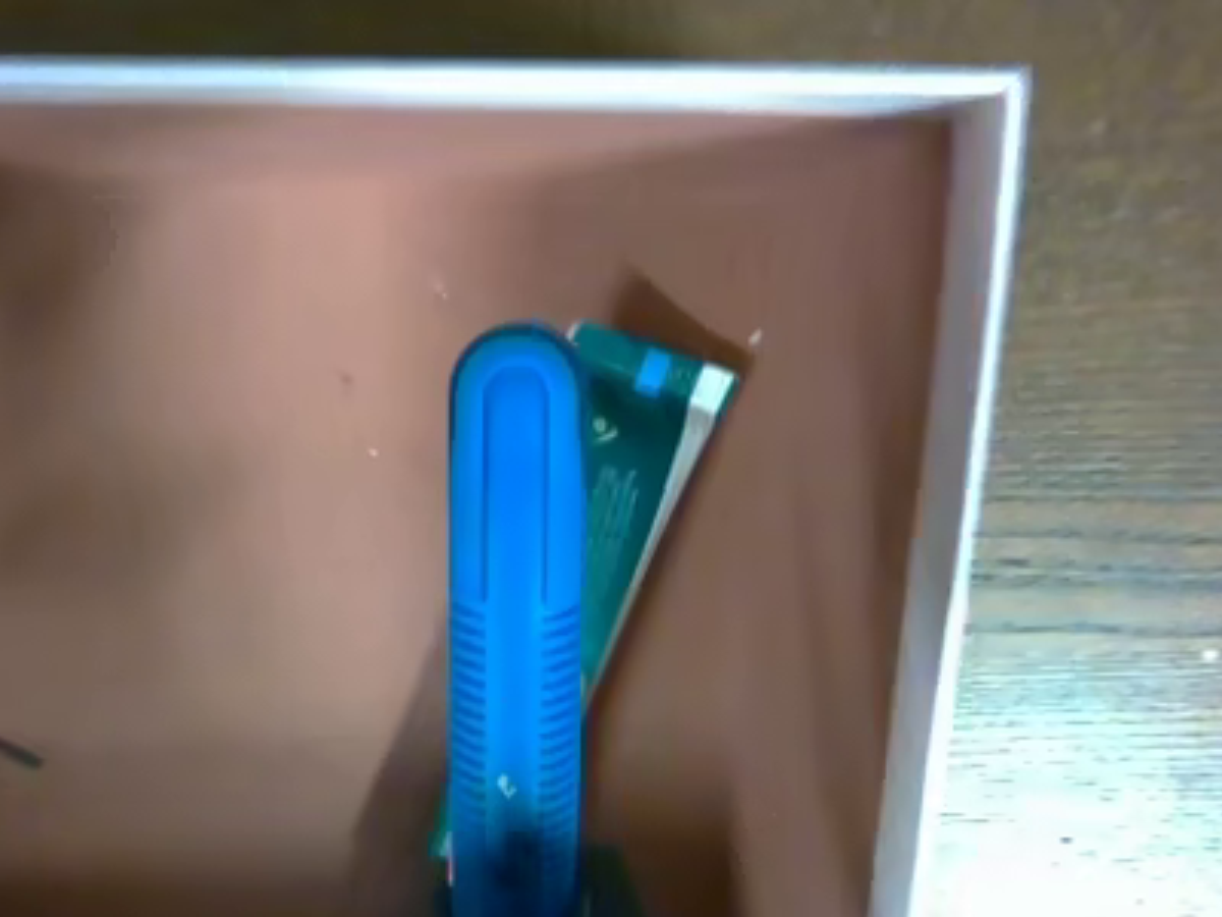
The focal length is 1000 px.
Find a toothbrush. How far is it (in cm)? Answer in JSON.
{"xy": [514, 408], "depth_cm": 7.6}
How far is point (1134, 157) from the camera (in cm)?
18.6
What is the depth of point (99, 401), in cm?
20.4
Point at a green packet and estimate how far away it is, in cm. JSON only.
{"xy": [655, 392], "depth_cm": 19.3}
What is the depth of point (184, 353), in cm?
20.1
